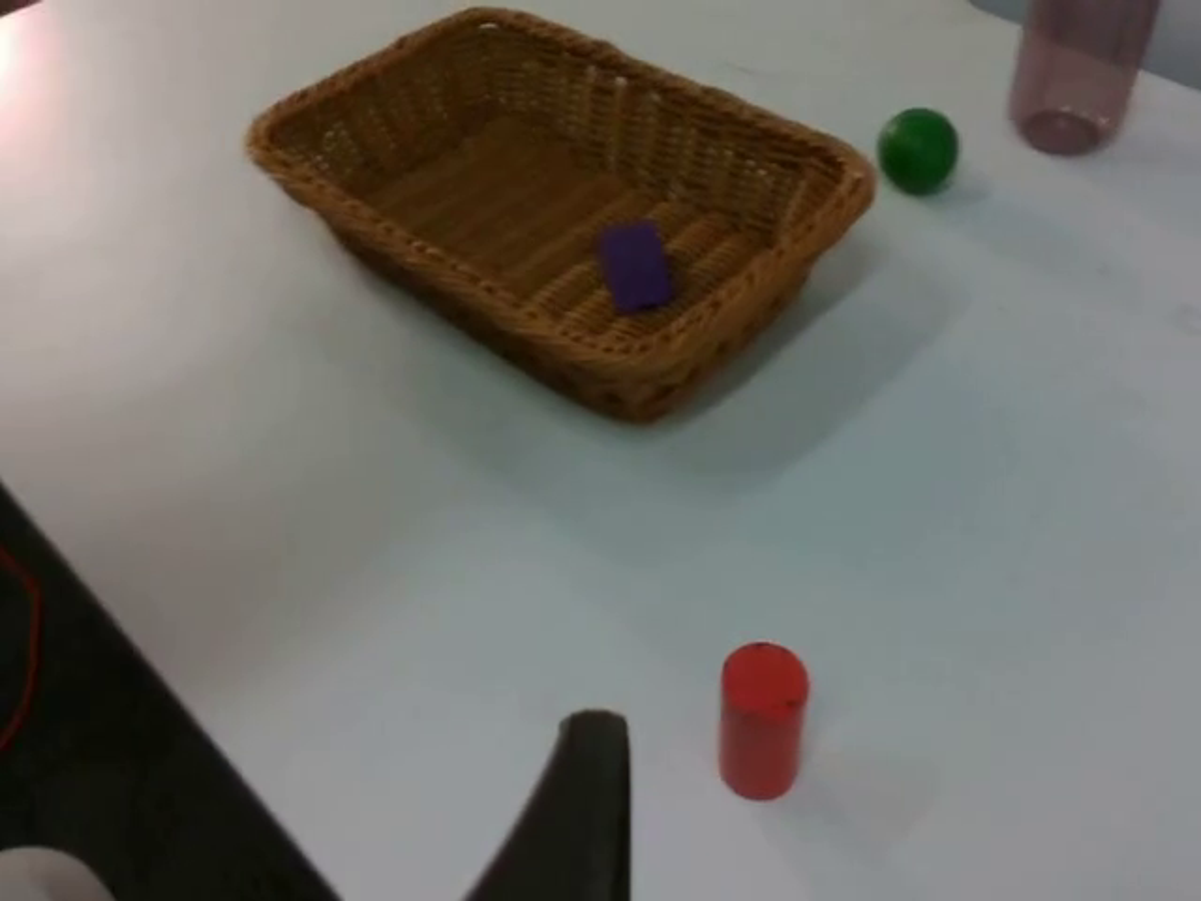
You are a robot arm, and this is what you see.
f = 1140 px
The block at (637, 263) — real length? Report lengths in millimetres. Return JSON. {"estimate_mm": 47}
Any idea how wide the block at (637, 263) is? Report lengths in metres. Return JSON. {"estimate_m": 0.03}
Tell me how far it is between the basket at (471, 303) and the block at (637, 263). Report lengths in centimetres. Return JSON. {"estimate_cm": 10}
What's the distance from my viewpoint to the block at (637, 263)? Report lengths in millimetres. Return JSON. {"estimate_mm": 573}
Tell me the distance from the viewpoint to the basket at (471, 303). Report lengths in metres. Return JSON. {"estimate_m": 0.51}
